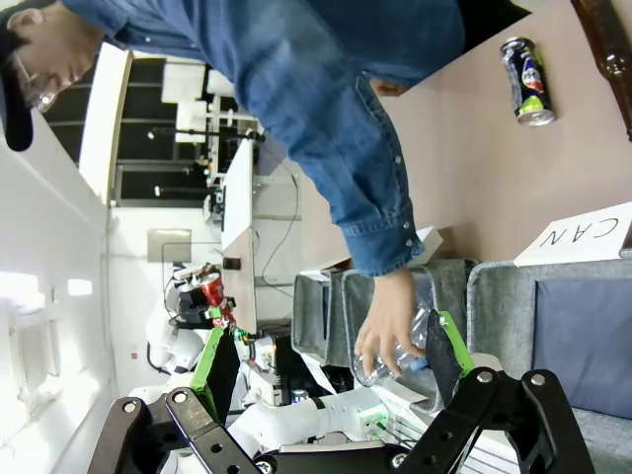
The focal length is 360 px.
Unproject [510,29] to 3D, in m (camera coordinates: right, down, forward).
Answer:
(0.285, -0.315, 0.407)

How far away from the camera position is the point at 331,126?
0.399m

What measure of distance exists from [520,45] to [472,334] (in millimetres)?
369

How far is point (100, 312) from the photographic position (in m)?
4.456

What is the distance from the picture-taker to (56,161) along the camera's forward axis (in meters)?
2.936

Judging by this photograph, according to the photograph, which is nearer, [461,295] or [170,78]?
[461,295]

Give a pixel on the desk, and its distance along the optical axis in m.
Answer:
[464,178], 0.533 m

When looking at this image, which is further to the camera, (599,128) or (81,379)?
(81,379)

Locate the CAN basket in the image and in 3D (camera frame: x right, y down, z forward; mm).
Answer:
(499, 297), at (232, 68, 413)

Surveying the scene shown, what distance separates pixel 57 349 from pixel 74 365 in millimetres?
546

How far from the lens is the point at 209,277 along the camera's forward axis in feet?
3.117

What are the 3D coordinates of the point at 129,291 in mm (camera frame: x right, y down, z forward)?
(-3028, 777, 5287)

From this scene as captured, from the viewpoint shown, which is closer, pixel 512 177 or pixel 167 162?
pixel 512 177

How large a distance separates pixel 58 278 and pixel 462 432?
3.911 metres

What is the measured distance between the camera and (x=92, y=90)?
5.063 meters

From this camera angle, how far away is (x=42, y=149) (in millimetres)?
2530

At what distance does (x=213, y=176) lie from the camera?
15.010ft

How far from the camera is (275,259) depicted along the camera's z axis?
2.425 meters

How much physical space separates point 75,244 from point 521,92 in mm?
4492
